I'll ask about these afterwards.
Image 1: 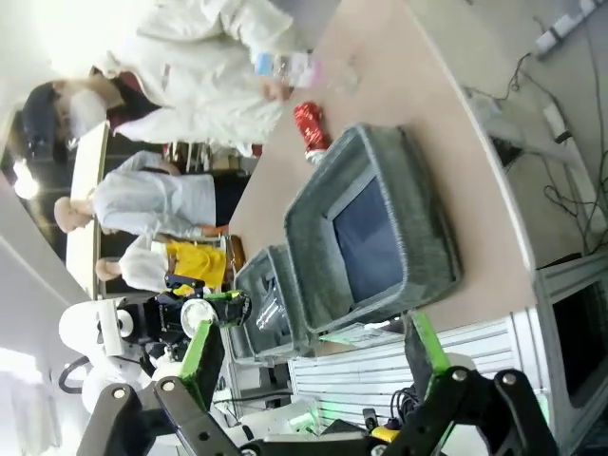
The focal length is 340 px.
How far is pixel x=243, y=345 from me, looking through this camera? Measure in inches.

46.5 inches

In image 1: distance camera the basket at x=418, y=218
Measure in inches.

14.3 inches

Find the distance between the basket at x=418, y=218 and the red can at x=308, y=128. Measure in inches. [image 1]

13.6 inches

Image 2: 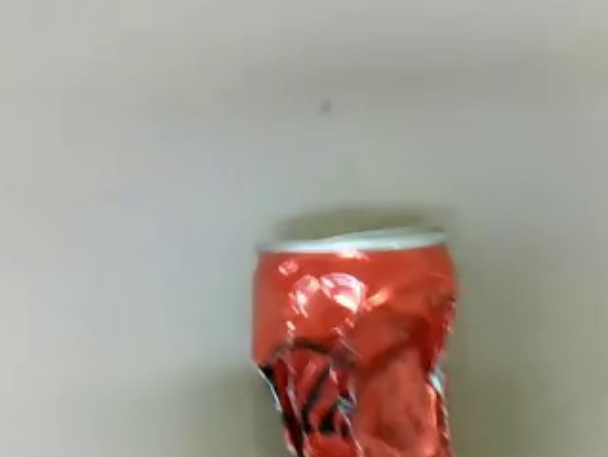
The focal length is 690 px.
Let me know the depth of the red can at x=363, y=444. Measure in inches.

6.5 inches

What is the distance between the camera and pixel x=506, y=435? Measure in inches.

8.0 inches

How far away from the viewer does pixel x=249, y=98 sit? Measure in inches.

8.0 inches

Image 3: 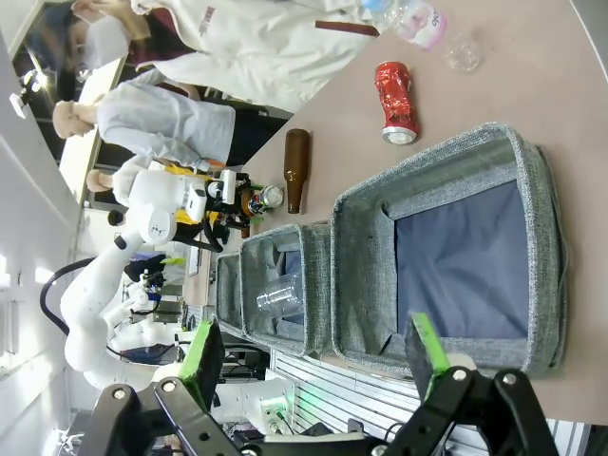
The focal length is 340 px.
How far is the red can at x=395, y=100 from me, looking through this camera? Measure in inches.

18.0 inches

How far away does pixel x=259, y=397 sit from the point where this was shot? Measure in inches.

38.3 inches

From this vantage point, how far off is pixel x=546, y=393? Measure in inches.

9.6 inches

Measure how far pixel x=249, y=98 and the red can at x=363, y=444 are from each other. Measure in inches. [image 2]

4.1 inches

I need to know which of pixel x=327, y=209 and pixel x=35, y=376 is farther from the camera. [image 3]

pixel x=35, y=376

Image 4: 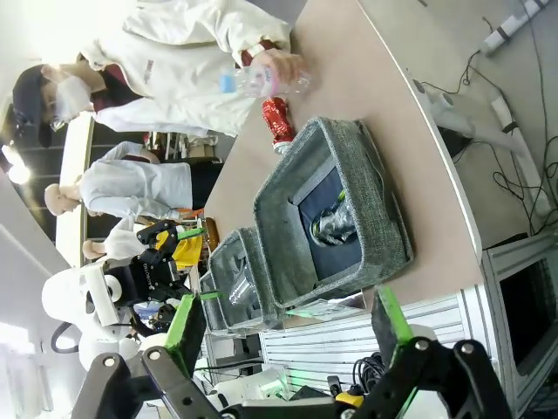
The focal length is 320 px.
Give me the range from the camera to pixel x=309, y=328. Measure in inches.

35.3 inches

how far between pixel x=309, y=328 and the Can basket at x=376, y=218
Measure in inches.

24.8 inches

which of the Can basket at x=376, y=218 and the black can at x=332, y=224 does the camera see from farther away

the black can

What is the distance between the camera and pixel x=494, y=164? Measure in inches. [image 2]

7.9 inches

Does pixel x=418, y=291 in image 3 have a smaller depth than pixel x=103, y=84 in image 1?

yes

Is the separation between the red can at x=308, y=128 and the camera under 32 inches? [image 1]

yes

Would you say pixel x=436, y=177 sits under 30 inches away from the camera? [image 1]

yes

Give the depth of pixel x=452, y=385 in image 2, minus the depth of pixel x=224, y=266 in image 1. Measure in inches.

-106.6 inches

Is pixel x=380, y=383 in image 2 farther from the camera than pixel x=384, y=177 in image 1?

no

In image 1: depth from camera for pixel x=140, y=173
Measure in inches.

58.8 inches

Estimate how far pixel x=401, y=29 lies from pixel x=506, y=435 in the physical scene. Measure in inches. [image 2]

5.1 inches

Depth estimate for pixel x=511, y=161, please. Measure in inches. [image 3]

11.8 inches

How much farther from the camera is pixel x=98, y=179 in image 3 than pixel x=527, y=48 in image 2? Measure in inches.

80.4 inches

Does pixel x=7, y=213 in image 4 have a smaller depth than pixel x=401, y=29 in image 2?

no

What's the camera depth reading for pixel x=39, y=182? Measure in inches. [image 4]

145.8 inches

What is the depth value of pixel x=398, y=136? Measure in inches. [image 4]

15.3 inches

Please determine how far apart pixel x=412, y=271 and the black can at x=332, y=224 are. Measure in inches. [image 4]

5.1 inches

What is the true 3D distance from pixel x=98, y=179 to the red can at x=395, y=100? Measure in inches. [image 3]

97.0 inches

